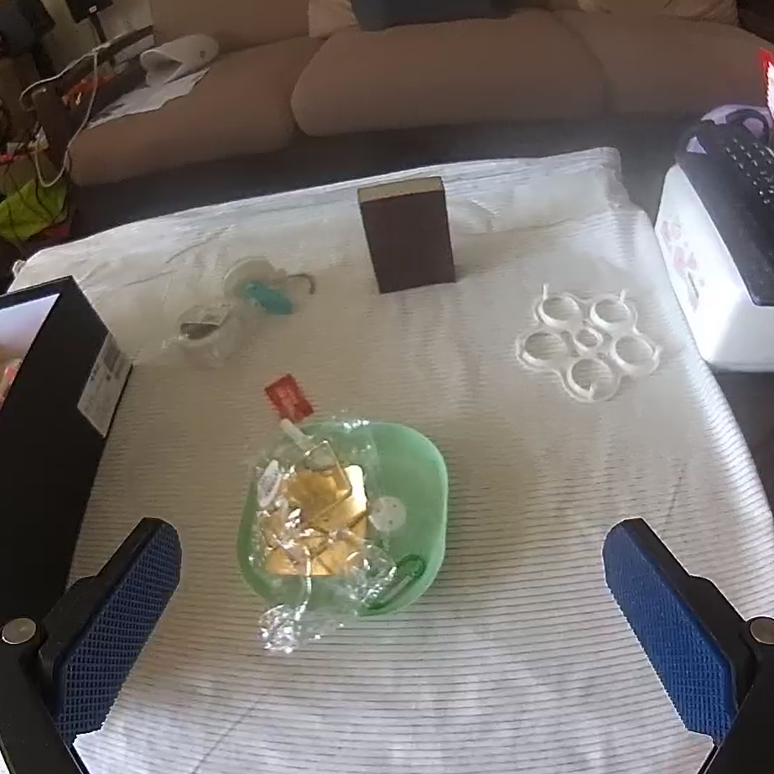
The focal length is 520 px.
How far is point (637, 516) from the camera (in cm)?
30.1
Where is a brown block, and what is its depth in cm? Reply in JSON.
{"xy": [408, 236], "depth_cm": 42.6}
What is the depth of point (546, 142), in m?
0.94
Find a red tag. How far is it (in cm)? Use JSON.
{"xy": [288, 397], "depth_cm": 41.0}
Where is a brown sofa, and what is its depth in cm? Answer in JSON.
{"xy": [446, 31], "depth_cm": 101.8}
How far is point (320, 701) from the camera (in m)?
0.26
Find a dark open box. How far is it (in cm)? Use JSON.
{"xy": [60, 400], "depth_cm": 34.6}
